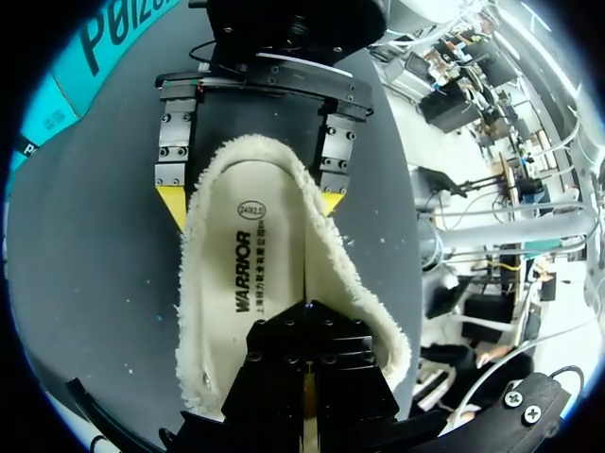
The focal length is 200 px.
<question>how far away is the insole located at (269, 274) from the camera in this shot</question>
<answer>Approximately 12 centimeters</answer>
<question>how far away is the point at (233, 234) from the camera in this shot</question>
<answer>Approximately 11 centimeters</answer>
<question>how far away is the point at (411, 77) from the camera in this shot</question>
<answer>Approximately 114 centimeters</answer>
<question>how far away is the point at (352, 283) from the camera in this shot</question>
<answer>Approximately 9 centimeters</answer>
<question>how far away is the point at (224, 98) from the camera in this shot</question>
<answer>Approximately 14 centimeters</answer>
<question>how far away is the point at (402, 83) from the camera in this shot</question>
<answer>Approximately 123 centimeters</answer>
